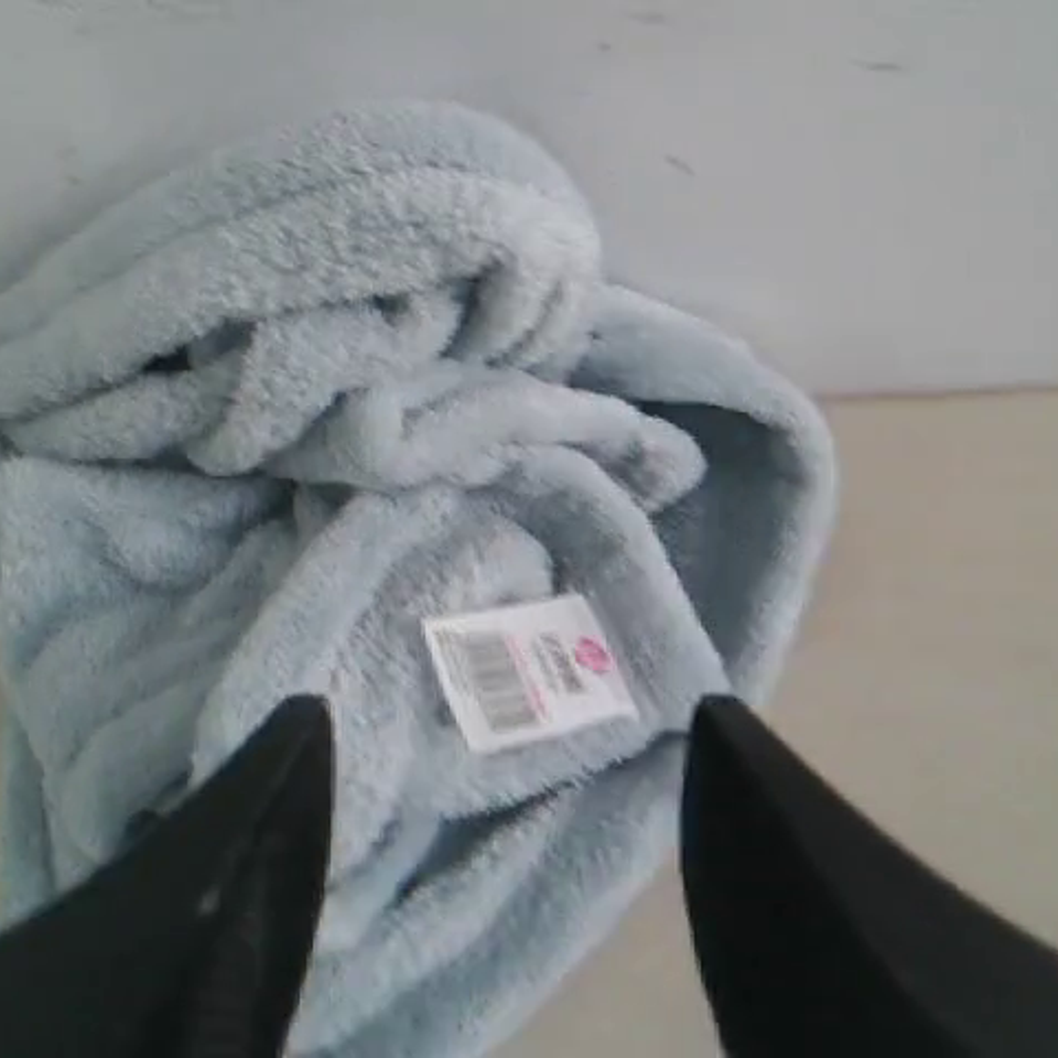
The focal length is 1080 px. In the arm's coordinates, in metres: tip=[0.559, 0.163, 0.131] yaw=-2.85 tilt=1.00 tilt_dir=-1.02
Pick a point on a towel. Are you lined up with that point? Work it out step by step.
Towel: pixel (333, 395)
Spot straight below the gripper: (737, 983)
Offset right in the image ≈ -0.059 m
Offset up in the image ≈ 0.105 m
Image right, in the arm's axes = (cos(yaw), sin(yaw)) = (cos(-2.85), sin(-2.85)) = (-0.958, -0.287)
Image up, in the arm's axes = (-sin(yaw), cos(yaw)) = (0.287, -0.958)
Move = offset right × image right + offset up × image up = -0.059 × (-0.958, -0.287) + 0.105 × (0.287, -0.958) = (0.087, -0.084) m
New position = tip + move = (0.559, 0.163) + (0.087, -0.084) = (0.646, 0.079) m
Distance to move = √(0.087² + (-0.084)²) = 0.121 m
Lined up (within 0.02 m)? 0.121 ≥ 0.02, so no
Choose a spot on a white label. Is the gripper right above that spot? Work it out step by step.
White label: pixel (530, 673)
Spot straight below the gripper: (737, 983)
Offset right in the image ≈ -0.030 m
Offset up in the image ≈ 0.054 m
Image right, in the arm's axes = (cos(yaw), sin(yaw)) = (cos(-2.85), sin(-2.85)) = (-0.958, -0.287)
Image up, in the arm's axes = (-sin(yaw), cos(yaw)) = (0.287, -0.958)
Move = offset right × image right + offset up × image up = -0.030 × (-0.958, -0.287) + 0.054 × (0.287, -0.958) = (0.044, -0.043) m
New position = tip + move = (0.559, 0.163) + (0.044, -0.043) = (0.603, 0.120) m
Distance to move = √(0.044² + (-0.043)²) = 0.062 m
Lined up (within 0.02 m)? 0.062 ≥ 0.02, so no
